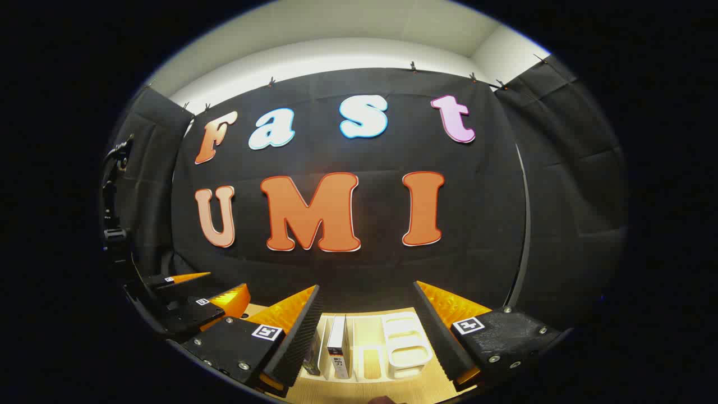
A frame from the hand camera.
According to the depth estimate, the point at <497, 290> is 65 cm from the camera.
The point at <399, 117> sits 61 cm from the camera.
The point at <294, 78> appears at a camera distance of 61 cm.
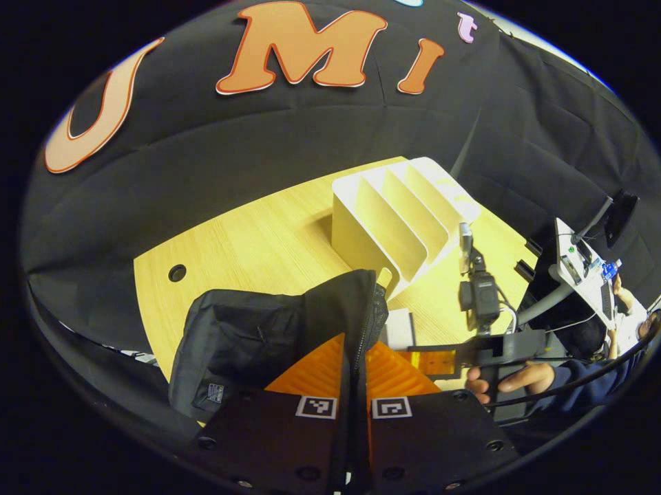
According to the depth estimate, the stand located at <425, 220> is 46 cm from the camera.
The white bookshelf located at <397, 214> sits 41 cm from the camera.
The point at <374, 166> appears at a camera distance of 76 cm.
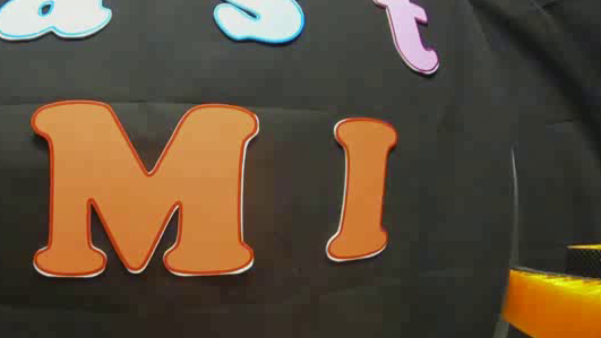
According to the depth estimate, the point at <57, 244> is 46 cm from the camera.
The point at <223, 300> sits 58 cm from the camera.
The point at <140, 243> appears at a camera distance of 52 cm.
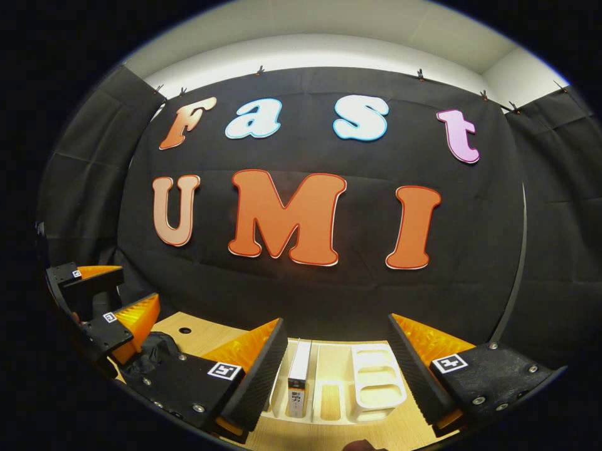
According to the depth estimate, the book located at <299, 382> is 23 cm from the camera.
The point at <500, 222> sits 49 cm from the camera.
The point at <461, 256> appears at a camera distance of 53 cm.
